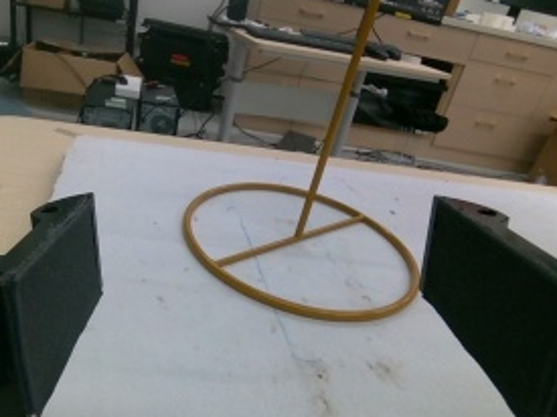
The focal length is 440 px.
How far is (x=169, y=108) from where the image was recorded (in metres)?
1.59

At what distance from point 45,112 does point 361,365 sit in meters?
2.30

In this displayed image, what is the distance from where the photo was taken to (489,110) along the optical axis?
2.92 meters

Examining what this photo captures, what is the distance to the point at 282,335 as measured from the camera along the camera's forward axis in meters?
0.22

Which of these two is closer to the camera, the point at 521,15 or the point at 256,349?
the point at 256,349

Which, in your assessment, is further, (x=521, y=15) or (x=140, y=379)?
(x=521, y=15)

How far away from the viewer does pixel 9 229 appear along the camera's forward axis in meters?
0.26

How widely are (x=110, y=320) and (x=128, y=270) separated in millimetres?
40

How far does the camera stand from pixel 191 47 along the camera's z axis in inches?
97.40

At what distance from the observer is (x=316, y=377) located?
199 millimetres

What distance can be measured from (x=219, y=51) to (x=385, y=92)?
1.03m

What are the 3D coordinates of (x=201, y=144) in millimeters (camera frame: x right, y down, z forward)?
(-85, -70, 471)

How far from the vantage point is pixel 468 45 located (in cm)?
273.1

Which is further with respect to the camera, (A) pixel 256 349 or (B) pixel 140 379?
(A) pixel 256 349

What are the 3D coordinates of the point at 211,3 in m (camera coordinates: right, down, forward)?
(-0.439, -1.348, 2.804)

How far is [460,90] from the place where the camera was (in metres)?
2.85

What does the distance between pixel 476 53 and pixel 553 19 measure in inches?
21.57

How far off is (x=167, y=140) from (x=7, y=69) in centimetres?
259.1

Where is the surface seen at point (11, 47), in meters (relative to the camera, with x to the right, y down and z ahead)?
(-1.646, -0.996, 2.475)

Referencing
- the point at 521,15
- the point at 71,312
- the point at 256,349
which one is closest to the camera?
the point at 71,312

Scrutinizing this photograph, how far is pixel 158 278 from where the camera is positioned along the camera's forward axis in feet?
0.75

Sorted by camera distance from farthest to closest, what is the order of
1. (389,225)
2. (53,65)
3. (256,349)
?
(53,65) > (389,225) > (256,349)

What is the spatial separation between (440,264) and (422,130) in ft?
9.12
